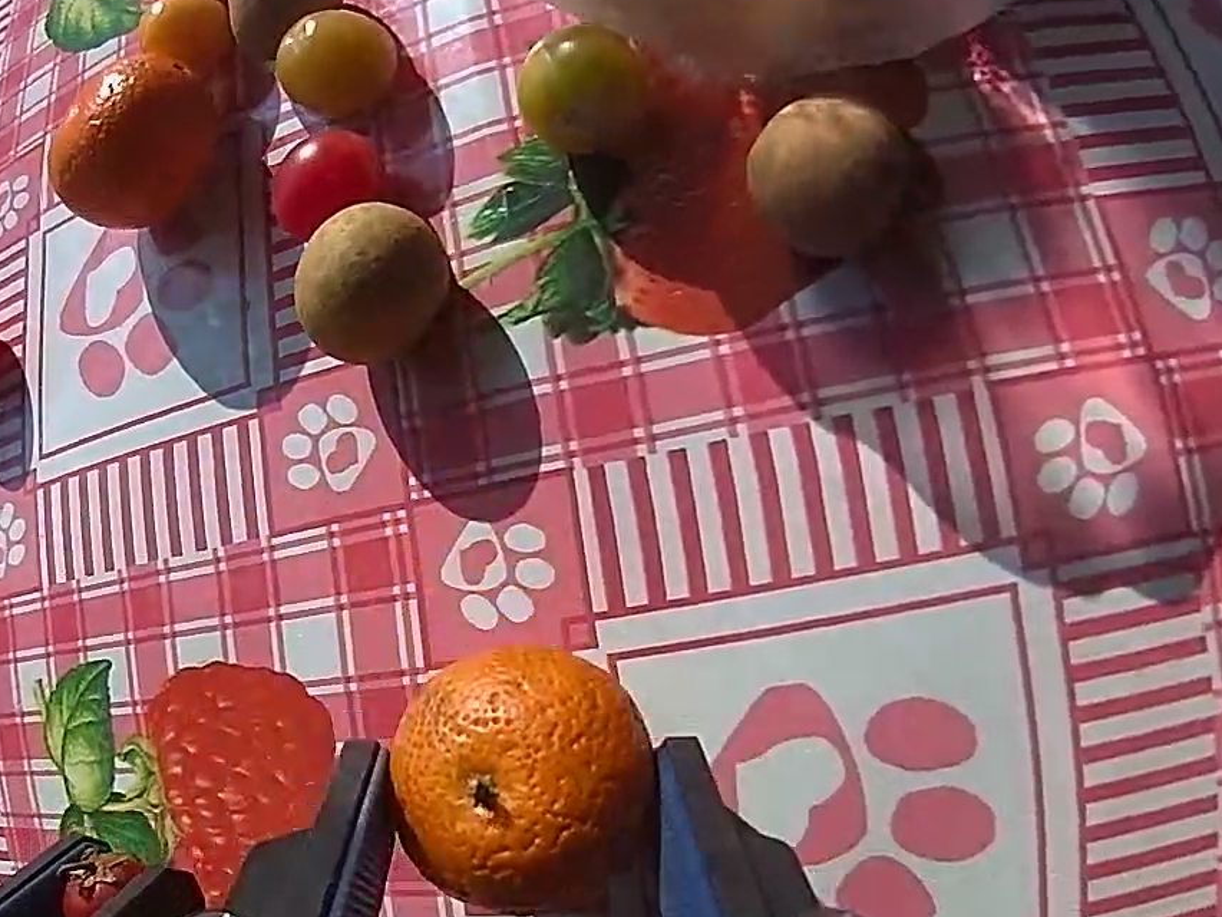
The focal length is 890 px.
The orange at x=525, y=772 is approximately 34 mm in width.
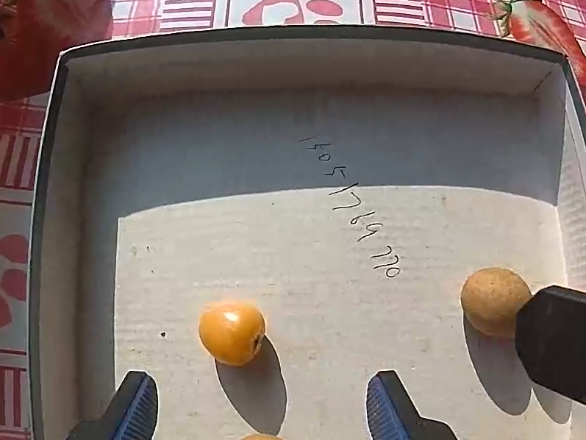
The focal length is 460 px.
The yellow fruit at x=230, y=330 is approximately 21 mm in width.
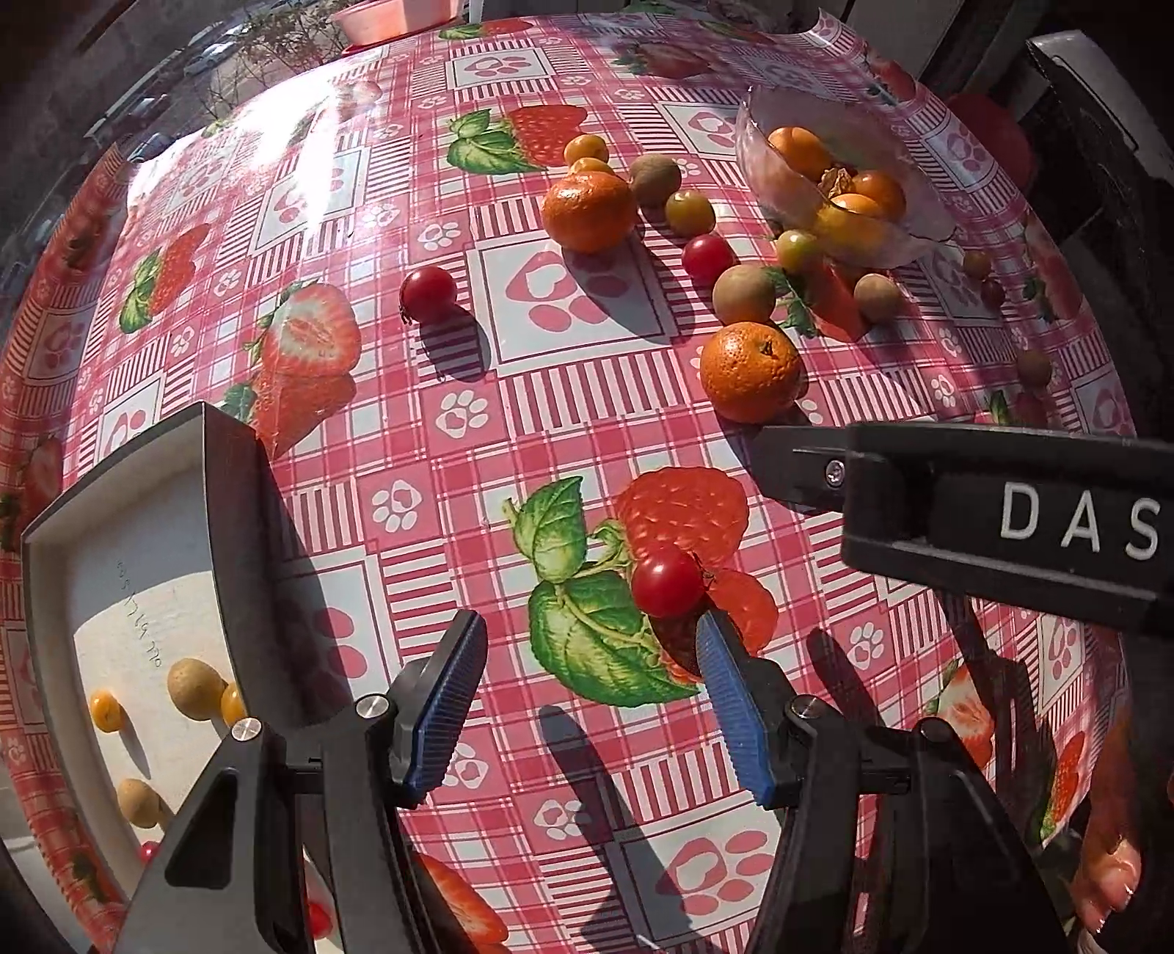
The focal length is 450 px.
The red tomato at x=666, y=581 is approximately 22 mm in width.
